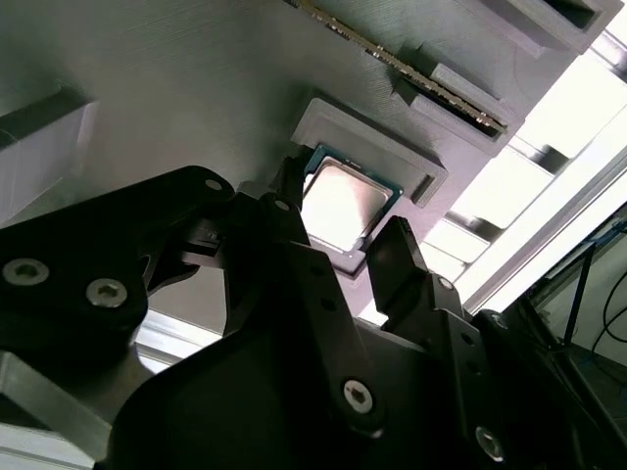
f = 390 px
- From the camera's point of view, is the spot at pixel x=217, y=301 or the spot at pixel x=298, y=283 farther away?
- The spot at pixel x=217, y=301
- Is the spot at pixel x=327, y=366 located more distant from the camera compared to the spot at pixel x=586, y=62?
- No
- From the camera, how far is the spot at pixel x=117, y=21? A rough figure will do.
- 127 millimetres
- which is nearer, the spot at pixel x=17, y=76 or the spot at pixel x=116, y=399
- The spot at pixel x=116, y=399
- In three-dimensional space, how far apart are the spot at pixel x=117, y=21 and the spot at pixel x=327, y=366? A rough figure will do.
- 130 millimetres
